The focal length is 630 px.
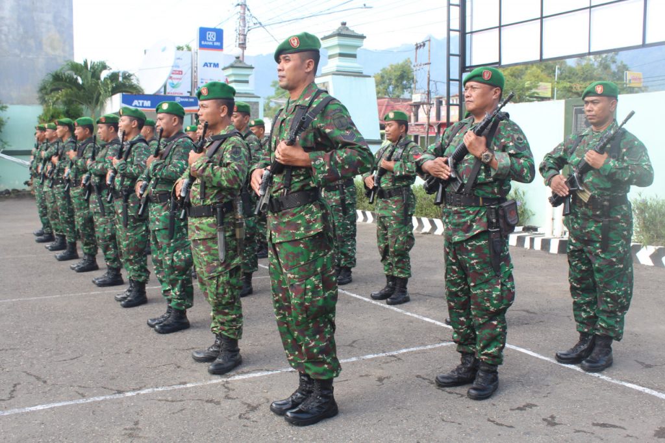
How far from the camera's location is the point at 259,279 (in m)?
7.97

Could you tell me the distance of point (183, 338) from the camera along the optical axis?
17.8ft

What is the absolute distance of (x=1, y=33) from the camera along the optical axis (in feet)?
88.2

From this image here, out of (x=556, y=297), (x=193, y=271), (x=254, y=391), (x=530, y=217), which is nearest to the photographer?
(x=254, y=391)

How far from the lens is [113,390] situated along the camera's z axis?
419 centimetres

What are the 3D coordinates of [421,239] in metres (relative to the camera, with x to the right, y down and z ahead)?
(1.60, 0.32, 11.22)

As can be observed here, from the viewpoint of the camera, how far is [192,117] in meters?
25.4

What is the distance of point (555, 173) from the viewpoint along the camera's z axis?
4.80 metres

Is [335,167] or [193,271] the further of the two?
[193,271]

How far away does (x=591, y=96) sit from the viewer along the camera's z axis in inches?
182

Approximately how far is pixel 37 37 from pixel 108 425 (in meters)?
28.5

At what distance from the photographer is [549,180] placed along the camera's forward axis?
4.80 meters

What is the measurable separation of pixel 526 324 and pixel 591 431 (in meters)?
2.29

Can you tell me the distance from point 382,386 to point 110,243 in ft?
14.3

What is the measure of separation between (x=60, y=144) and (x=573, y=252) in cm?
862

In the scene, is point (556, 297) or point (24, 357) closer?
point (24, 357)

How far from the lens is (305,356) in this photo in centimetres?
367

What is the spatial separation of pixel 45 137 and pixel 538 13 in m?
9.94

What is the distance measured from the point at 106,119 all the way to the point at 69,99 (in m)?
19.1

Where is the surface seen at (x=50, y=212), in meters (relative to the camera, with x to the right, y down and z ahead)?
(-4.71, -0.15, 10.44)

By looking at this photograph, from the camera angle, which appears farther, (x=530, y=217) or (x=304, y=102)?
(x=530, y=217)

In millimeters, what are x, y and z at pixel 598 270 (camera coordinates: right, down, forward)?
(1909, 352, 4488)

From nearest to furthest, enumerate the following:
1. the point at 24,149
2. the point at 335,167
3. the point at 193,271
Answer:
the point at 335,167
the point at 193,271
the point at 24,149
